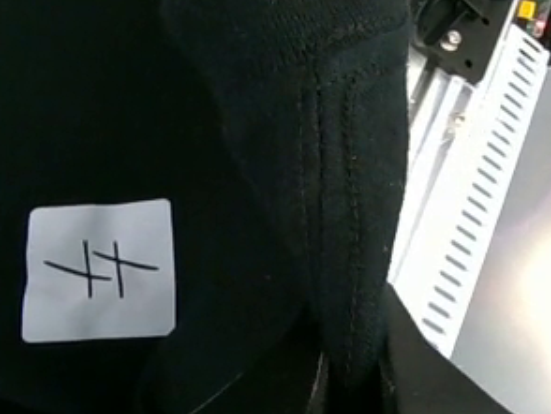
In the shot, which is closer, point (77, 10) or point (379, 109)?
point (379, 109)

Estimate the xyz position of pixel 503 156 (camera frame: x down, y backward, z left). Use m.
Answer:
(-0.034, -0.481, -0.154)

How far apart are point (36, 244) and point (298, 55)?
251mm

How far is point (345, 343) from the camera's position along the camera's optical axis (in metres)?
0.102

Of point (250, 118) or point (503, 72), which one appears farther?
point (503, 72)

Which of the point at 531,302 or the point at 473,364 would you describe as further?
the point at 531,302

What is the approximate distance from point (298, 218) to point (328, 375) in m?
0.025

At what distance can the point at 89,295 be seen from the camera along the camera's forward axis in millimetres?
334

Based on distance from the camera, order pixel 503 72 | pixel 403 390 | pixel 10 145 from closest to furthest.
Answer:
pixel 403 390, pixel 10 145, pixel 503 72

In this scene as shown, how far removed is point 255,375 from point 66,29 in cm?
28.4

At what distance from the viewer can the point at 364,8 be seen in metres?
0.118

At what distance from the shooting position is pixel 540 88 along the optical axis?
51.2 centimetres

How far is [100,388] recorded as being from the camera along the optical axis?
322mm

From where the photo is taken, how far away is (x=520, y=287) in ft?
1.512

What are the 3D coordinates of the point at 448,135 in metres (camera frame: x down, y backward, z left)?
(-0.047, -0.467, -0.113)

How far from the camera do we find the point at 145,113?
34.3cm

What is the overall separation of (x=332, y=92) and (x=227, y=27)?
0.022 m

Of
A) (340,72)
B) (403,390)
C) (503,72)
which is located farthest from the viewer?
(503,72)

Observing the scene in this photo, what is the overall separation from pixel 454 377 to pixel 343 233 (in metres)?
0.027

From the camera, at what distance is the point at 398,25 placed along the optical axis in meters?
0.122

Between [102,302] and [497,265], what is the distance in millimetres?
252

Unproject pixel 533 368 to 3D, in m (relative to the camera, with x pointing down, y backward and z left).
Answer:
(0.103, -0.449, -0.164)

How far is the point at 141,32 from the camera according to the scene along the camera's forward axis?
13.57 inches
